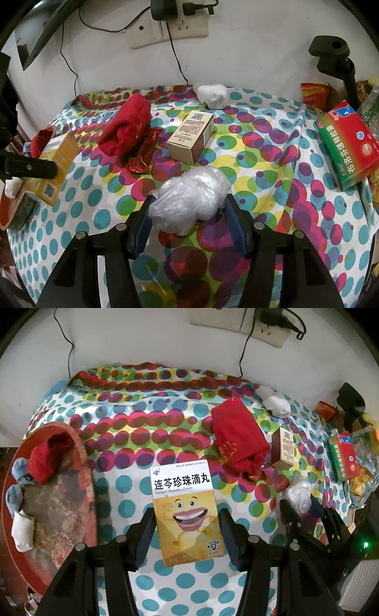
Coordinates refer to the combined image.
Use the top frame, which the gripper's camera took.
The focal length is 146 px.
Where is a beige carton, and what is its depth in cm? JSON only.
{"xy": [191, 136], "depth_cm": 14.6}
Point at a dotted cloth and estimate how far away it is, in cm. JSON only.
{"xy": [272, 179], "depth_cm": 12.7}
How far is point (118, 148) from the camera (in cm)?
14.5
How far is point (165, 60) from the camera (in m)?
0.251
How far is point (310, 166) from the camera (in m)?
0.131
